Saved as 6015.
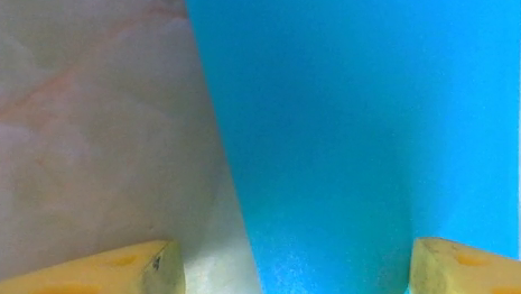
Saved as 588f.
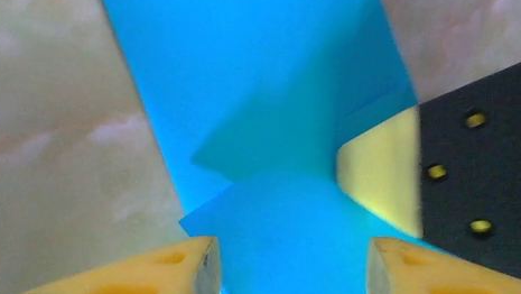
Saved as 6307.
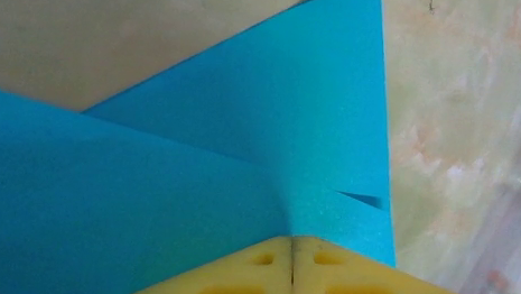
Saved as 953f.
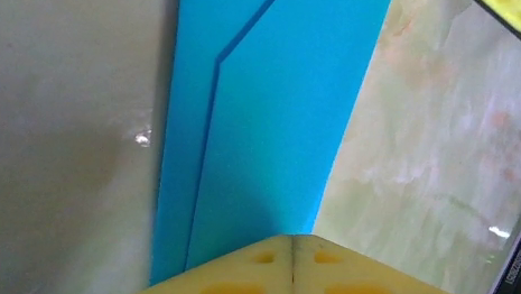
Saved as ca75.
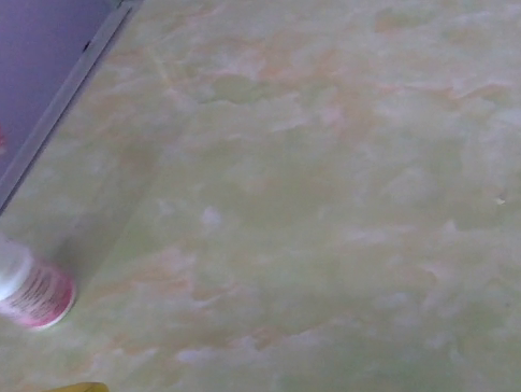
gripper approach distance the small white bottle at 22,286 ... 7.7 centimetres
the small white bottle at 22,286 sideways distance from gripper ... 12.8 centimetres to the left
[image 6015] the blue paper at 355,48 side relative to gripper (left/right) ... Right
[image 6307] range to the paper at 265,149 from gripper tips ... 2.6 centimetres
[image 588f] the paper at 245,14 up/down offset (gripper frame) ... 2.4 centimetres up
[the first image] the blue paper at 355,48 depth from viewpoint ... 9.6 centimetres
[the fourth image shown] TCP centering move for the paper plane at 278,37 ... 0.3 centimetres to the left / 4.1 centimetres up
